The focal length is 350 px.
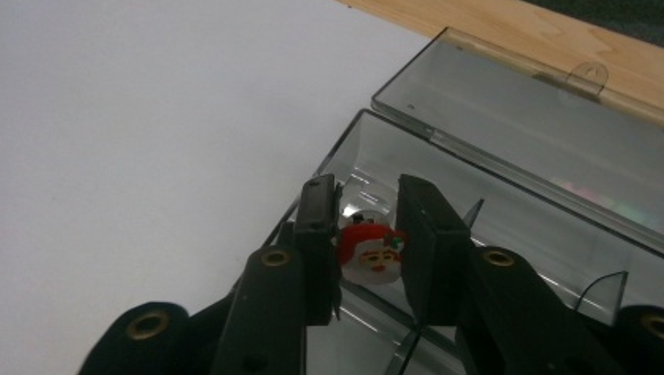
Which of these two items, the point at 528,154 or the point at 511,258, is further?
the point at 528,154

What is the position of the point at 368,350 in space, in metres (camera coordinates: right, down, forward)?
(0.015, 0.068, 0.144)

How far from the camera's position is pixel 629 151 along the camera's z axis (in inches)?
7.34

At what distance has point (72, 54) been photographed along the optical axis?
0.721 ft

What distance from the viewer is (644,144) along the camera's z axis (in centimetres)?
18.8

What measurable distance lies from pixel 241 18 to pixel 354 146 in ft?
0.460

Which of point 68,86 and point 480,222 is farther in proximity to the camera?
point 68,86

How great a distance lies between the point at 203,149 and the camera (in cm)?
18.9

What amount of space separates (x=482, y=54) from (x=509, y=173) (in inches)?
3.44

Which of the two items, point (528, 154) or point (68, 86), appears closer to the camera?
point (528, 154)

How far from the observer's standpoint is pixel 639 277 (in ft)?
0.472

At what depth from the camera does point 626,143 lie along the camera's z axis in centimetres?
18.9

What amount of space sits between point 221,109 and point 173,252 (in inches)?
3.35

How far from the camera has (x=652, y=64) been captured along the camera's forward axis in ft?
0.766

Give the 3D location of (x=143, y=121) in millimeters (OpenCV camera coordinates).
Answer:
(-109, -38, 197)

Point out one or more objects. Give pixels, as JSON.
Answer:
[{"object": "clear box", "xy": [504, 140]}]

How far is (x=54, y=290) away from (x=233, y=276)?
0.269 feet

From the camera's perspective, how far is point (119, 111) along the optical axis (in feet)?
0.656
